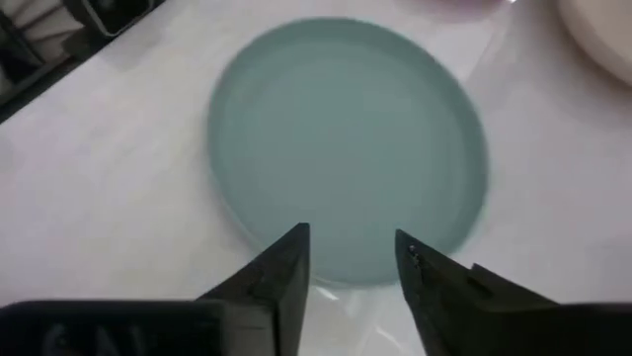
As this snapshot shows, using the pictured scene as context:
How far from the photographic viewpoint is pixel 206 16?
23.8cm

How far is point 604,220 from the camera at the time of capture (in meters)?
0.237

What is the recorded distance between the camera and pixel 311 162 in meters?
0.212

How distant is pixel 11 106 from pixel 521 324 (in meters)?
0.271

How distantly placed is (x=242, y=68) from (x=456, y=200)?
174 mm

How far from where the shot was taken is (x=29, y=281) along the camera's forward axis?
16.6cm

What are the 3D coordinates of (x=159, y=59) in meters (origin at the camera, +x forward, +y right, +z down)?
(0.219, -0.109, -0.083)

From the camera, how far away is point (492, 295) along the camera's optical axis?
0.197ft

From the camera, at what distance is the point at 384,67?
249 millimetres

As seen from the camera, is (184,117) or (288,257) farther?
(184,117)

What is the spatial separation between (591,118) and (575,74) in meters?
0.044

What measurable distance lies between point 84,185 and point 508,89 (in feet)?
1.034

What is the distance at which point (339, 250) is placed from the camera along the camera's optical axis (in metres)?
0.196

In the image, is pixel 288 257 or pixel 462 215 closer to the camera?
pixel 288 257

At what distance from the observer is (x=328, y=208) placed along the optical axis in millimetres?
204

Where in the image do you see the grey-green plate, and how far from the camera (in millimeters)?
(345,148), 220 millimeters

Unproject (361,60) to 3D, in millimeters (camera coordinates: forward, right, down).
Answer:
(247, 34, -92)
